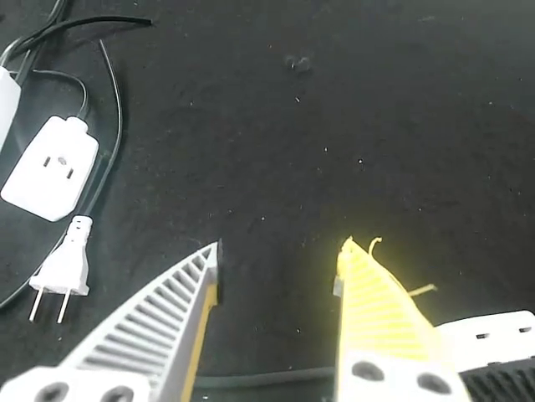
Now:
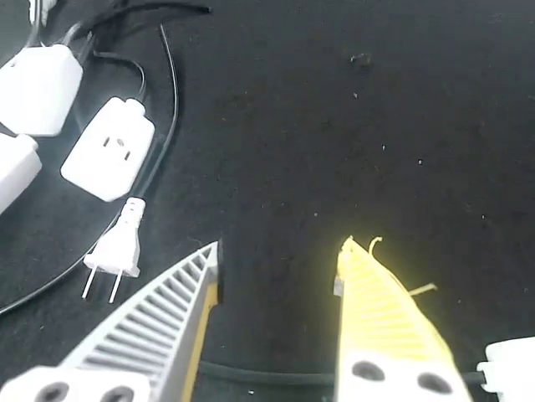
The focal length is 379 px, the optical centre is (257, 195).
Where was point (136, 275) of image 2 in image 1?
[86, 293]
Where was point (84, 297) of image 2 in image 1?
[31, 319]
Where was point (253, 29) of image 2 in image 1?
[196, 41]
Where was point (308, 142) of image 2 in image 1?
[253, 149]
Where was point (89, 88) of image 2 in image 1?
[29, 107]
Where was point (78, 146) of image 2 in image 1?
[18, 167]
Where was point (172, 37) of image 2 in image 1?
[114, 51]
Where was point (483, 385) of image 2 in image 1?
hidden
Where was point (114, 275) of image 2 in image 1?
[62, 295]
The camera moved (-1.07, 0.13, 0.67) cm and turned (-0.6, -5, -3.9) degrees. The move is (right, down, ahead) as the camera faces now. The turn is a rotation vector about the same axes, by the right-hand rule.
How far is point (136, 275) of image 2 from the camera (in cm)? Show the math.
Match in image 1: (86, 293)
Lens distortion: small
With the camera's turn undone = (86, 293) rotated by (0.6, 5, 3.9) degrees = (119, 275)
Parallax in x = 119 - 136 = -17 px
Pixels from centre = 119 - 257 = -138 px
Depth = (focal length * move right - pixels from centre * move ahead) / parallax = (379 * (-1.07) - (-138) * 0.67) / (-17) = (-405.53 - (-92.46)) / (-17) = -313.07 / (-17) = 18.4 cm
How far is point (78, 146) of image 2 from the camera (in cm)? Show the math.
Match in image 1: (18, 167)
Lens distortion: small
With the camera's turn undone = (18, 167) rotated by (0.6, 5, 3.9) degrees = (64, 150)
Parallax in x = 64 - 78 = -14 px
Pixels from centre = 64 - 257 = -193 px
Depth = (focal length * move right - pixels from centre * move ahead) / parallax = (379 * (-1.07) - (-193) * 0.67) / (-14) = (-405.53 - (-129.31)) / (-14) = -276.22 / (-14) = 19.7 cm
